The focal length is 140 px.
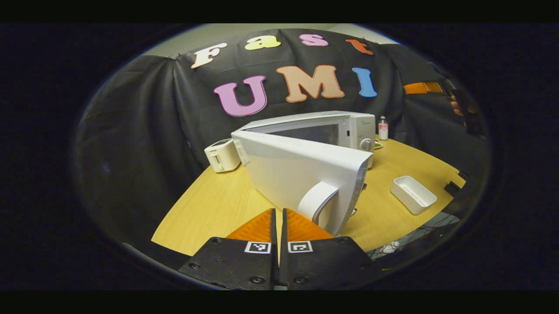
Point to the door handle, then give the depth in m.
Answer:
(316, 202), 0.122 m

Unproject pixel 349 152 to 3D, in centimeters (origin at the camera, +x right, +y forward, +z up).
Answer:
(6.4, 11.6, 0.8)

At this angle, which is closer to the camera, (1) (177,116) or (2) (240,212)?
(2) (240,212)

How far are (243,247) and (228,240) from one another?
12 millimetres

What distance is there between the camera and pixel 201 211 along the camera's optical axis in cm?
35.2

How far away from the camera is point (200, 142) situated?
30.07 inches

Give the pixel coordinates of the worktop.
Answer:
(209, 205)

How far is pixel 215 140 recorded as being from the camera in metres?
0.77

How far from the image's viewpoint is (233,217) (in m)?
0.32

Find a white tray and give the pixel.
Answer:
[413, 195]

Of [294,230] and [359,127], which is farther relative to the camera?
[359,127]

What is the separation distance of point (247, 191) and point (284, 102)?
1.833 feet

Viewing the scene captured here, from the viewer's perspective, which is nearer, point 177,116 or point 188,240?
point 188,240

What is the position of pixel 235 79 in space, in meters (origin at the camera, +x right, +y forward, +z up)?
(-0.241, 0.611, 0.497)

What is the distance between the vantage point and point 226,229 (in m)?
0.28

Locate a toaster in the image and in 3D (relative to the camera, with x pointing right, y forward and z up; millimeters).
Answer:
[223,154], at (-237, 554, 26)

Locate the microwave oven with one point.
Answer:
[325,131]

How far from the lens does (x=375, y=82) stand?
0.58 meters

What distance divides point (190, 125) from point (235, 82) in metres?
0.39

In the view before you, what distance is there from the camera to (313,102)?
713mm

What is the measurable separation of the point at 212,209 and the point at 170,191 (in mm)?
469

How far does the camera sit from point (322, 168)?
5.04 inches
